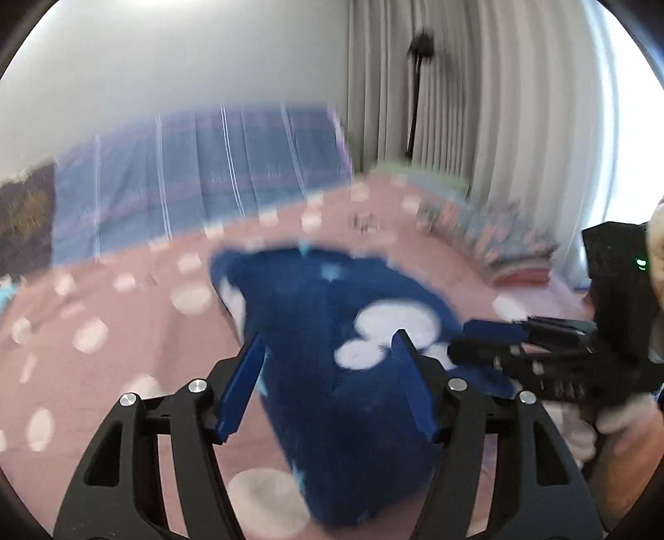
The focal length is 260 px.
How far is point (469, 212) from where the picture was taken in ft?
1.608

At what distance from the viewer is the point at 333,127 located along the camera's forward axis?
1.277 metres

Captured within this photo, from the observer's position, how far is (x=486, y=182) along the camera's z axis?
3.189 ft

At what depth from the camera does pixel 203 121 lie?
35.82 inches

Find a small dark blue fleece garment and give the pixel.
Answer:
[316,332]

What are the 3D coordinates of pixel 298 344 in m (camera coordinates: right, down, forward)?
(-0.024, 0.057, 0.192)

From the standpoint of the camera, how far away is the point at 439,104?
96.7cm

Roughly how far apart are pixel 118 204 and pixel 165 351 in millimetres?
825

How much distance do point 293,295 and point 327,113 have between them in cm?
138.9

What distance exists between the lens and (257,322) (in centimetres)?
22.5

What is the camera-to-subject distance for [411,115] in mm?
1125

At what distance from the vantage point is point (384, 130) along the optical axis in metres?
1.317

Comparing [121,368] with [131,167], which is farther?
[131,167]

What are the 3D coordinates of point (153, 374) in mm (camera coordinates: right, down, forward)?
(-208, 123, 231)

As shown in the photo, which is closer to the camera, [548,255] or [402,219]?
[548,255]

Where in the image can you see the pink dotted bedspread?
(104,332)

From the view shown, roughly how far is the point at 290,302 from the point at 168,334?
0.204m

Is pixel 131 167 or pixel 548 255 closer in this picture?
pixel 548 255

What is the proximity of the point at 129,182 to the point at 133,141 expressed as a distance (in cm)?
20.6
